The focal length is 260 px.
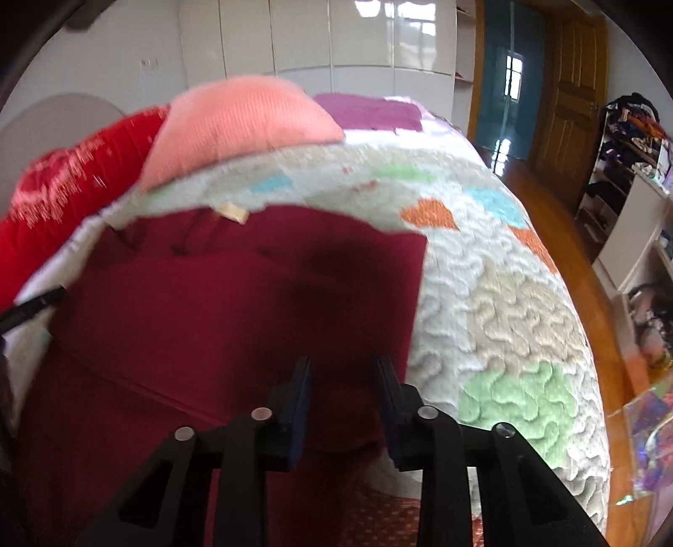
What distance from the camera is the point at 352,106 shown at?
0.580 m

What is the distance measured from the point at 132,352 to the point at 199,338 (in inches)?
2.34

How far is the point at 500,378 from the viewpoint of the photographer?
14.2 centimetres

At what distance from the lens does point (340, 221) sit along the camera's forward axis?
22.6 cm

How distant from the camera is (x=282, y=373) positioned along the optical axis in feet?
0.469

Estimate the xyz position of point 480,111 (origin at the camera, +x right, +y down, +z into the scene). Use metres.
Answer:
(1.436, -1.898, 1.832)

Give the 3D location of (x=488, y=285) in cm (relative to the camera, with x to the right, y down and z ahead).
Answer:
(12.6, -1.3, 19.2)

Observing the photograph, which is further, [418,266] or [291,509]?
[418,266]

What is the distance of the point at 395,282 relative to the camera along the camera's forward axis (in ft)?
0.569

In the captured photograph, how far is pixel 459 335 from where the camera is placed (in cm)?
16.5

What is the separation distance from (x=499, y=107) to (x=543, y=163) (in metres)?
0.722

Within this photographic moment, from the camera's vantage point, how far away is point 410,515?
0.096 meters

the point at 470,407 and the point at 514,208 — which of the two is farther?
the point at 514,208

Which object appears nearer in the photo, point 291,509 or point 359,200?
point 291,509

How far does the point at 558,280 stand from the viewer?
0.200 metres

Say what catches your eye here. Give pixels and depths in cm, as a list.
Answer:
- purple cloth (370, 112): 55.2 cm
- quilt (496, 294): 18.6 cm

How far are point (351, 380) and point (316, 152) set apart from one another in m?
0.394

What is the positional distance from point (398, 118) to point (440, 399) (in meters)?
0.663
